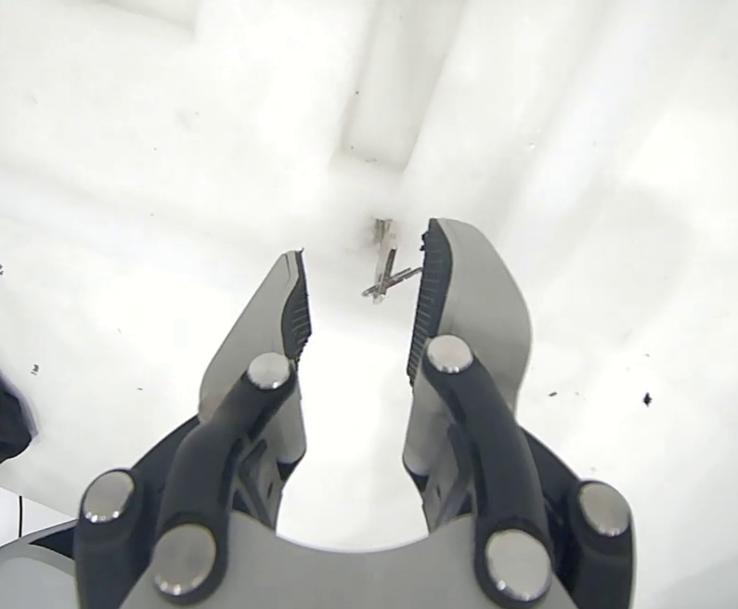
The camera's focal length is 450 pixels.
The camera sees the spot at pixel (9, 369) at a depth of 0.296 meters.
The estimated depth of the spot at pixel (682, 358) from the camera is 0.194 meters.
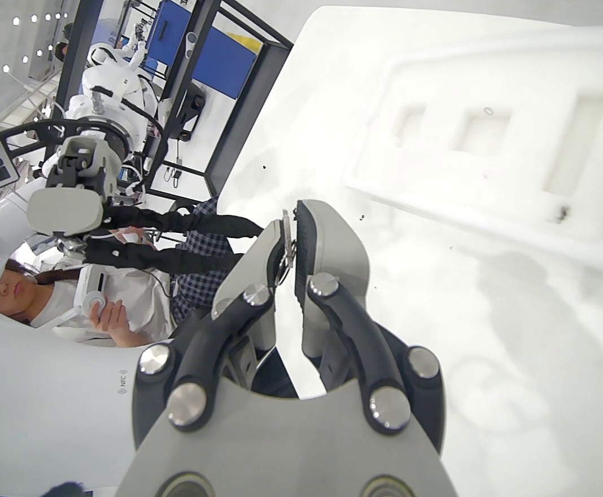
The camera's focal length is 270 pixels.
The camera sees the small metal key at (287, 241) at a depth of 0.118 meters.
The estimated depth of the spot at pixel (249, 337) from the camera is 0.081 meters.
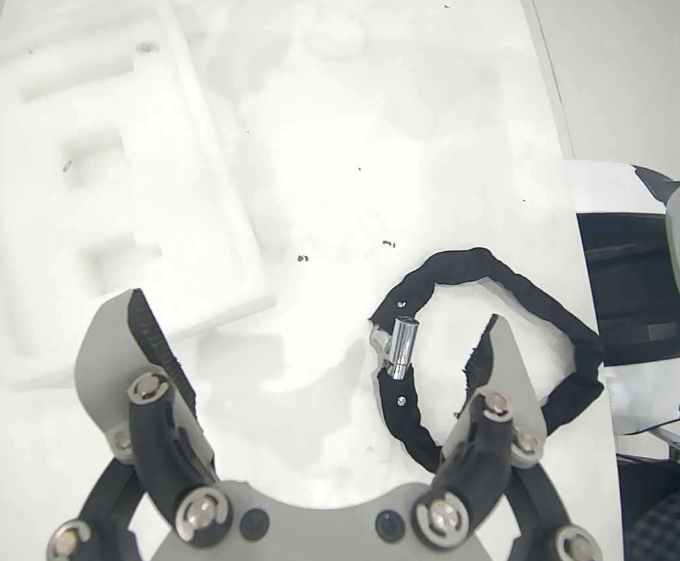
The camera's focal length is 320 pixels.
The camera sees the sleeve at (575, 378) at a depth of 0.285 meters.
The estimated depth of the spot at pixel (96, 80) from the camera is 0.261 meters.
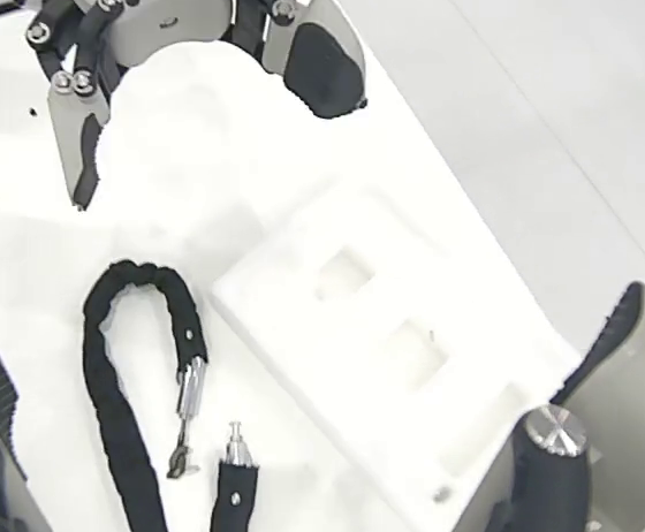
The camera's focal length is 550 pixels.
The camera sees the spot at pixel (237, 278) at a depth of 0.476 meters.
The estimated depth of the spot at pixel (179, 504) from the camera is 0.438 meters.
